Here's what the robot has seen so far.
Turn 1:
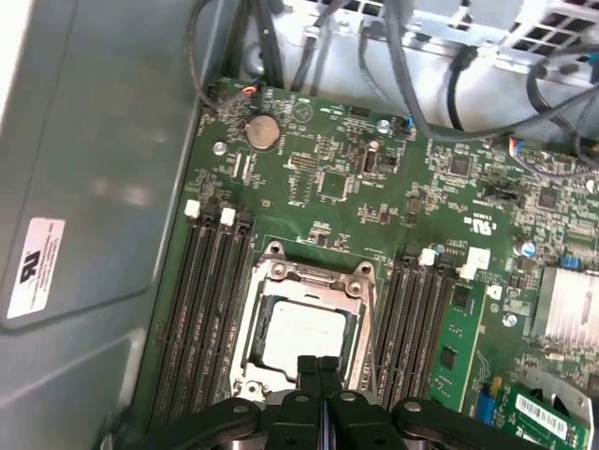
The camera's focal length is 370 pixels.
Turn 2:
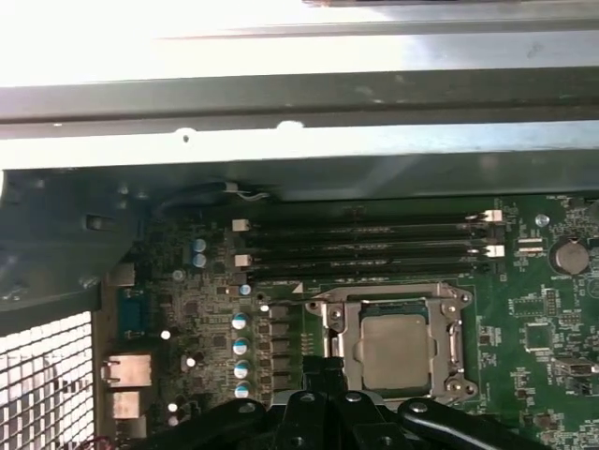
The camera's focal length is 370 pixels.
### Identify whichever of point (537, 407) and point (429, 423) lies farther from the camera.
Point (537, 407).

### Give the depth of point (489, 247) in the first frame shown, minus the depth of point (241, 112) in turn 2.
5.7in.

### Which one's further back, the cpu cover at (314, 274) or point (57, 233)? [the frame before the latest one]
The cpu cover at (314, 274).

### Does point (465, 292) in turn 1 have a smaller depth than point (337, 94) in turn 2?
No.

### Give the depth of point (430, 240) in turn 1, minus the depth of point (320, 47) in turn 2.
-1.4in.

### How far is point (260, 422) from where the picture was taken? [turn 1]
Around 4.3in.

